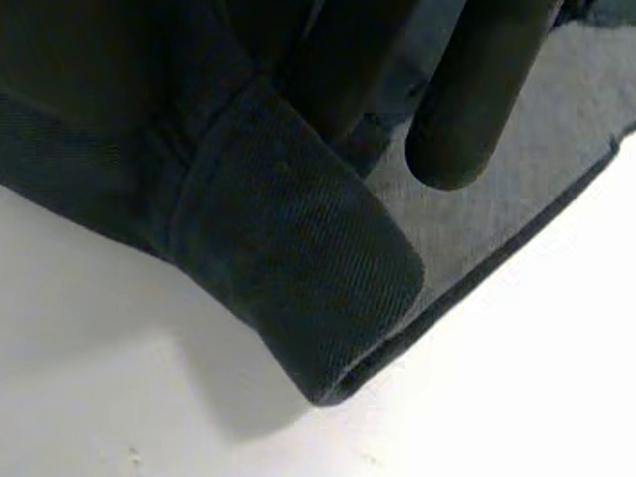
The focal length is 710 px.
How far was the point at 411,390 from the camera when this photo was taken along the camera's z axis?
0.537ft

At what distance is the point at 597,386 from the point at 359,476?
0.08m

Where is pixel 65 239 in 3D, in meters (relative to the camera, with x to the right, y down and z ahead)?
(-0.047, 0.000, 0.129)

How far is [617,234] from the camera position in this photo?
21.8 centimetres

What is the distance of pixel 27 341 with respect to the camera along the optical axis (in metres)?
0.12

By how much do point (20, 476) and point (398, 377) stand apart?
0.268ft

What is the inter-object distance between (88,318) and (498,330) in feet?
0.34

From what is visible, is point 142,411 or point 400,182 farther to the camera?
point 400,182

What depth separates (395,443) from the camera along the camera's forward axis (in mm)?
156

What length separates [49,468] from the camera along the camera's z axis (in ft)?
0.39

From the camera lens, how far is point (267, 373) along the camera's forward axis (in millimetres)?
143

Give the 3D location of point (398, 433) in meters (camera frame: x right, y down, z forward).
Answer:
(0.017, 0.041, 0.158)

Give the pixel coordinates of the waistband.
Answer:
[287, 244]

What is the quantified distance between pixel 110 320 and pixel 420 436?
0.07 meters

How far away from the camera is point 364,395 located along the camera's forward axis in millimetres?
157

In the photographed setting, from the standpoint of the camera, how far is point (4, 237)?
124 millimetres
